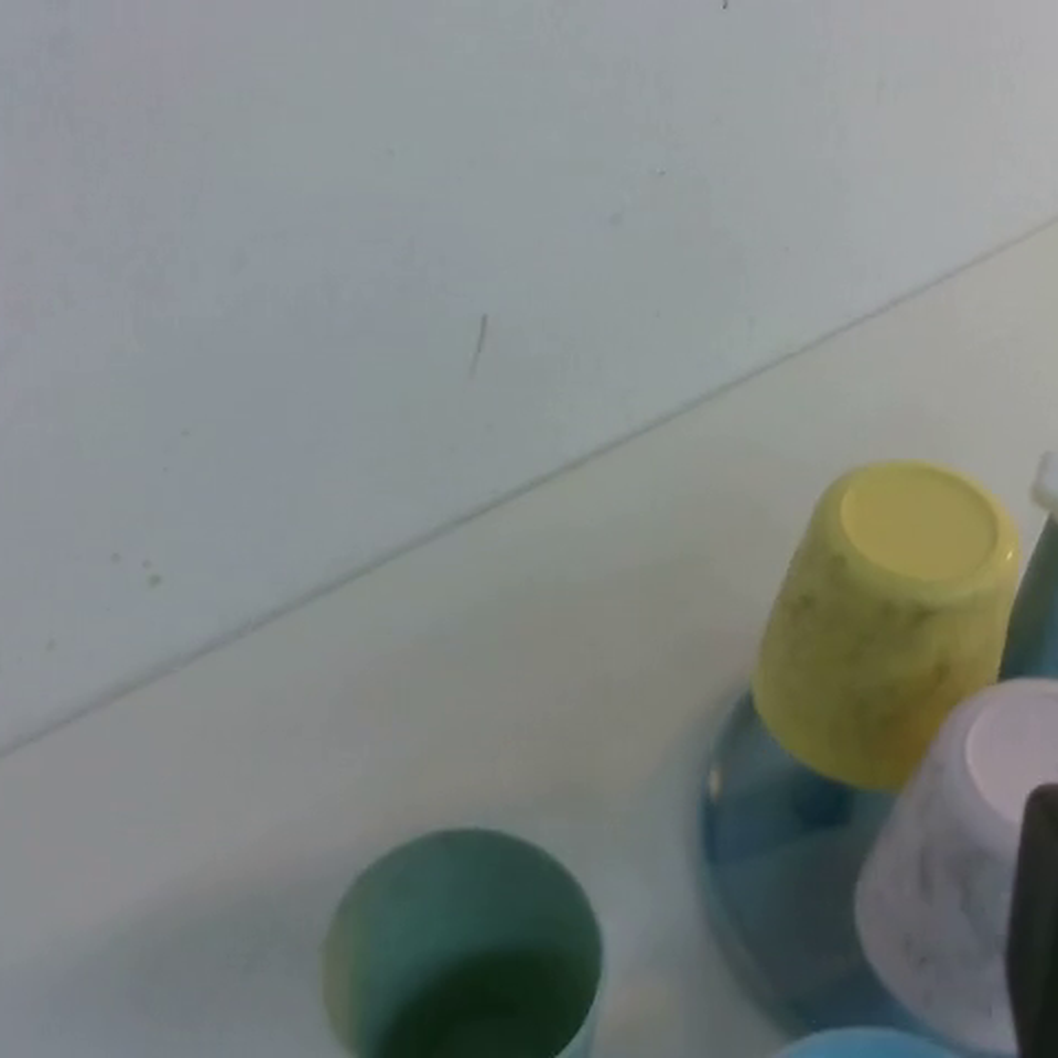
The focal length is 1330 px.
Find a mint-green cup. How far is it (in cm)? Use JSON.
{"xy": [463, 946], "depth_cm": 43.2}
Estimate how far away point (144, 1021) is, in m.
0.460
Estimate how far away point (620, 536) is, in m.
0.608
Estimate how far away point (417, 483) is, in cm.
57.6
